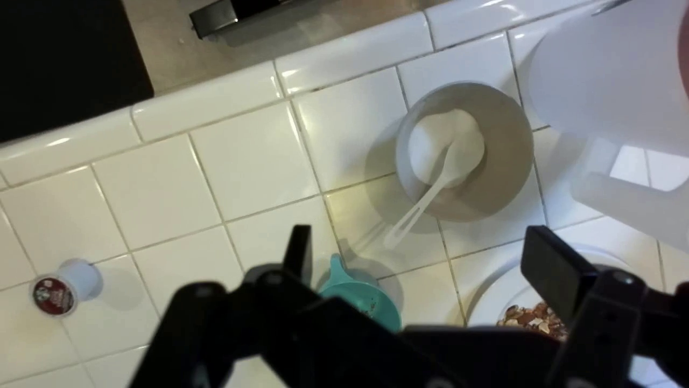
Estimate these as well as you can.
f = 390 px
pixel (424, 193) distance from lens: 38.0cm
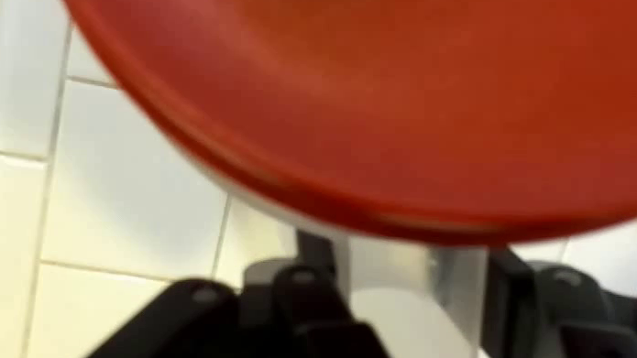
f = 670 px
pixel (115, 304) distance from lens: 40.5cm
